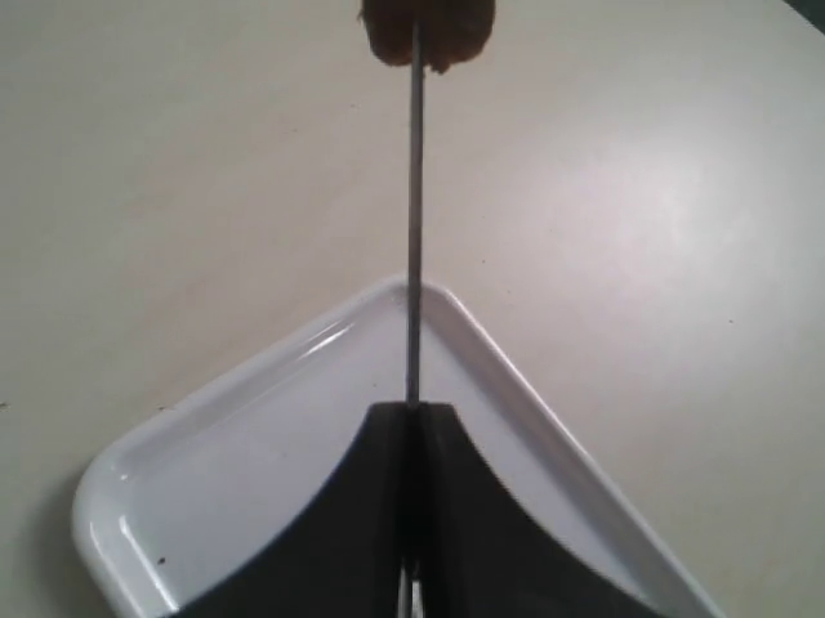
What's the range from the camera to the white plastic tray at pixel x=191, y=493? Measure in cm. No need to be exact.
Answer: 25 cm
